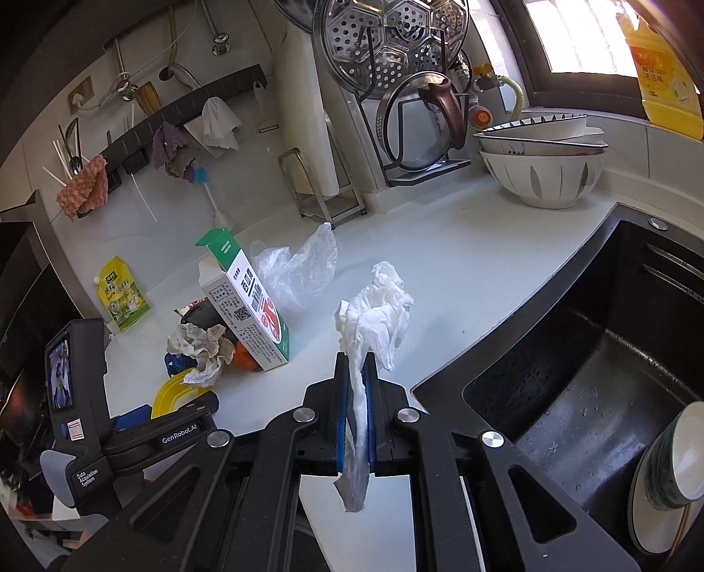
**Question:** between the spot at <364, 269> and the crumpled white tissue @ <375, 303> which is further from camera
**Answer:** spot at <364, 269>

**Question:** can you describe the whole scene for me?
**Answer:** it's a kitchen with a white counter, a black sink on the right holding some dishes, and a window above with a yellow container by it. a green and white box, a clear plastic bag and some crumpled bits sit on the left of the counter, with cloths and utensils hanging on the wall behind. stacked bowls and a rack of pot lids are at the back, and a black gripper in front is holding something white and crumpled.

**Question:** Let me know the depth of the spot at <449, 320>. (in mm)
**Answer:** 210

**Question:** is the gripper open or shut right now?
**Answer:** it's closed, with the jaws pinched around something white and crumpled.

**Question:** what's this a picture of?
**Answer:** a gripper holding a crumpled white tissue or cloth over a kitchen counter next to a dark sink.

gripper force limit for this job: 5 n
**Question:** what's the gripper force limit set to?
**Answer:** the gripper force limit is 5 n.

